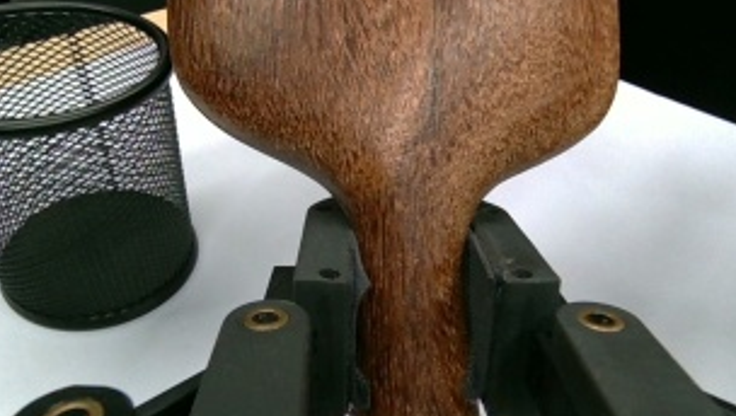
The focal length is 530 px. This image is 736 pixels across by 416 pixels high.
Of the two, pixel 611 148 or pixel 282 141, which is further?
pixel 611 148

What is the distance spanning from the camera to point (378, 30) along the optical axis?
95 millimetres

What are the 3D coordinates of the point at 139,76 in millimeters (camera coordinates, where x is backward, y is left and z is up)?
(-206, 88, 51)

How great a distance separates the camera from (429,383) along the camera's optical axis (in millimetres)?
82

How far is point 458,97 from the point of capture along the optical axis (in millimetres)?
95

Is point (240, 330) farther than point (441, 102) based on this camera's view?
No

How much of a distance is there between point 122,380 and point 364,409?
0.152 m

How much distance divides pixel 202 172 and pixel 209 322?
4.09 inches

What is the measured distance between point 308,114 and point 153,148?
0.367 ft

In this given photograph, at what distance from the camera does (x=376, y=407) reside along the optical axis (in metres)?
0.082

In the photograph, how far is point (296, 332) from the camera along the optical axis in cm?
6.9

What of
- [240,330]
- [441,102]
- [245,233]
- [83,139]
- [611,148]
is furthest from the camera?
[611,148]

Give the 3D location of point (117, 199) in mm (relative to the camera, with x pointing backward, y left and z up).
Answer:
(-183, 87, 3)

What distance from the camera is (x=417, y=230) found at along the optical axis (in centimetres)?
9.0

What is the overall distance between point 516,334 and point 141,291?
0.587 ft

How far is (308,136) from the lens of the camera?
0.096m

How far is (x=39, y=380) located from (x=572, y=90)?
206mm

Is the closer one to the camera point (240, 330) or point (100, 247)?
point (240, 330)

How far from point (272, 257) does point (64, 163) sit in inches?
4.29

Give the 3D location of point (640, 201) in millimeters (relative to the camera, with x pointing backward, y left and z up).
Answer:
(-318, -165, 3)

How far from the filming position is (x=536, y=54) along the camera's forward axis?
0.098 m

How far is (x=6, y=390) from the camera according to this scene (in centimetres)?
18.9

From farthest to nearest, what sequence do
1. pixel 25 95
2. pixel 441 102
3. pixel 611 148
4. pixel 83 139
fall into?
pixel 611 148, pixel 25 95, pixel 83 139, pixel 441 102
